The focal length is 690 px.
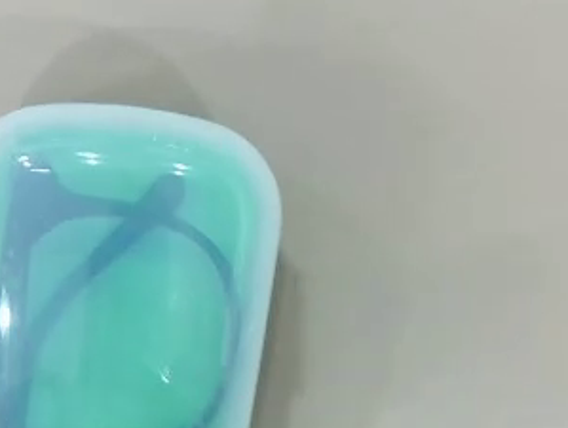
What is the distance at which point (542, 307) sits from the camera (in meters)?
0.168

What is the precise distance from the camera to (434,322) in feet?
0.532

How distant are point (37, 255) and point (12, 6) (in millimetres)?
54

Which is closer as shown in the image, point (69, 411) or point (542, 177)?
point (69, 411)

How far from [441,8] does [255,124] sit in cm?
5.0

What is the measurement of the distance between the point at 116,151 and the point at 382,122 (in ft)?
0.197

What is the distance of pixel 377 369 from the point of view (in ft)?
0.530

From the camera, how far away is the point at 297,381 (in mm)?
158

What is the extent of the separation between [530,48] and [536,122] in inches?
0.69

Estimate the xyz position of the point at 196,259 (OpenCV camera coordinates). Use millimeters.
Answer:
(-16, 8, 129)

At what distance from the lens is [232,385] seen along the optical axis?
0.137 m

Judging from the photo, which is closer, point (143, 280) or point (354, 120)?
point (143, 280)

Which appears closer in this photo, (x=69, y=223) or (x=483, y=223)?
(x=69, y=223)

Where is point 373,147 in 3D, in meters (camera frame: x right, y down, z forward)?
(0.020, -0.015, 0.152)

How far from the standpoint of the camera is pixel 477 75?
154mm

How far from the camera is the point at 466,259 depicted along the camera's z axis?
6.34 inches

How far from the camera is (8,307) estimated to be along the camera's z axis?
0.399ft

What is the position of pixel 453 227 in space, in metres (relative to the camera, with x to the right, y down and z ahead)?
(0.040, 0.002, 0.159)

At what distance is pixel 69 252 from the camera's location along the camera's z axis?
0.400 feet

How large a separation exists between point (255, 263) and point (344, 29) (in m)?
0.054

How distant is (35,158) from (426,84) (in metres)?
0.085
